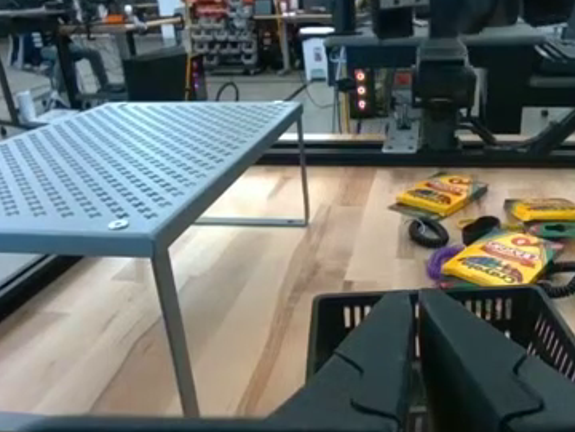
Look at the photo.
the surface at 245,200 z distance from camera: 0.673 m.
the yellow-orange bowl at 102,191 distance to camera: Yellow-orange bowl not visible.
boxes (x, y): 494,258
